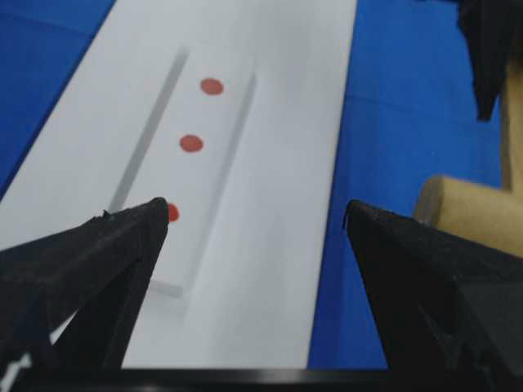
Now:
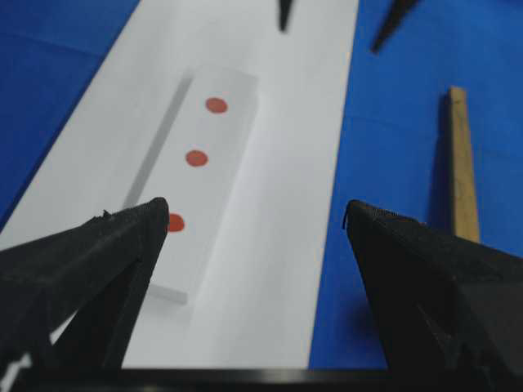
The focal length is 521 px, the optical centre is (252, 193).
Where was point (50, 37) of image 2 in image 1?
[36, 12]
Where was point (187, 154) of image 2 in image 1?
[181, 139]
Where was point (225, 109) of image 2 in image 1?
[220, 91]
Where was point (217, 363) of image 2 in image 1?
[214, 358]
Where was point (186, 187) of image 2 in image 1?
[181, 174]
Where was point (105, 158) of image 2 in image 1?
[96, 142]
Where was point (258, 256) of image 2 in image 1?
[256, 247]
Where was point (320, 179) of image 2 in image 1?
[320, 164]
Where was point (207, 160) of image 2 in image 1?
[202, 145]
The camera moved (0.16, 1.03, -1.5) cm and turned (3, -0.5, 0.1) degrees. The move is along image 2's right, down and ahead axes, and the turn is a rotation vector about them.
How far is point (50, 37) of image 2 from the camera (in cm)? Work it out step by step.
Match in image 1: (36, 12)
Lens distortion: small
Without the rotation = (36, 12) rotated by (-3, 0.5, -0.1) degrees = (45, 43)
Disparity in y = 43 - 37 = 6 px, too small to triangulate
Estimated depth ~ 46.8 cm
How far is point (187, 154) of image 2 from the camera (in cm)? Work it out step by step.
Match in image 1: (181, 139)
Lens distortion: small
Without the rotation = (181, 139) rotated by (-3, 0.5, -0.1) degrees = (186, 167)
Disparity in y = 167 - 154 = 13 px
Pixels from centre = 167 - 193 = -26 px
Depth = (focal length * move down - pixels from centre * move ahead) / disparity = (521 * 1.03 - (-26) * (-1.5)) / 13 = (536.63 - 39) / 13 = 497.63 / 13 = 38.3 cm
